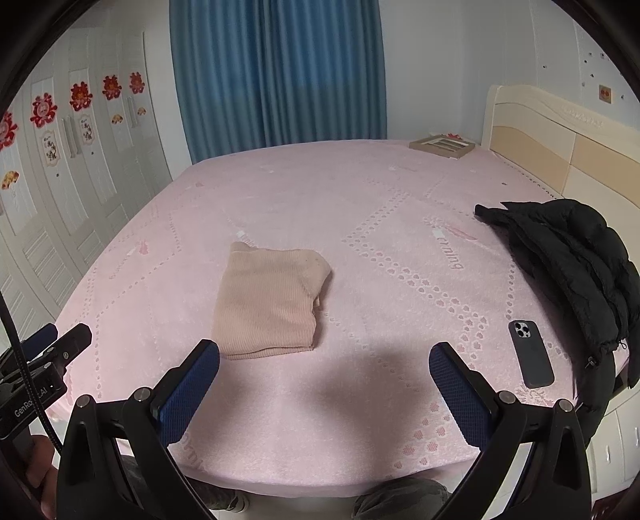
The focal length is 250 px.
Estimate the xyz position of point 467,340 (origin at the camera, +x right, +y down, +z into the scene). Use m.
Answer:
(0.251, 0.118, 0.372)

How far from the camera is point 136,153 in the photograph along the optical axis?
61.45 inches

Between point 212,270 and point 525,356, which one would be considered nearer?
point 525,356

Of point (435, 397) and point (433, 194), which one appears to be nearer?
point (435, 397)

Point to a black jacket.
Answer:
(568, 255)

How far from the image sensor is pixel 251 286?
1.429ft

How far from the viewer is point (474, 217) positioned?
674 mm

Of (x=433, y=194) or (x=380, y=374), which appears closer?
(x=380, y=374)

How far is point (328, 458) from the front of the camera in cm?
25.8

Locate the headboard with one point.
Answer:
(560, 135)

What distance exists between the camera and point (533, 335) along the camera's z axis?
340 millimetres

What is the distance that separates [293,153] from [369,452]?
142.5 cm

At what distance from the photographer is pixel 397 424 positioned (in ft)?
0.935

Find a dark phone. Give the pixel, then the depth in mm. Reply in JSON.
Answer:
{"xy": [530, 354], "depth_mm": 314}

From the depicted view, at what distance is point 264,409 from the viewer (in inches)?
12.33

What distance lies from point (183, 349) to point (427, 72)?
2508 millimetres

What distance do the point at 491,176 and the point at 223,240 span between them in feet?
4.083

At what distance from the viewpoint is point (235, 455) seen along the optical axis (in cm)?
25.8

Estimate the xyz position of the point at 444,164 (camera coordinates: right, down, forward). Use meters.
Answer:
(0.614, -0.550, 1.073)

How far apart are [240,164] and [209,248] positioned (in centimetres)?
84.0
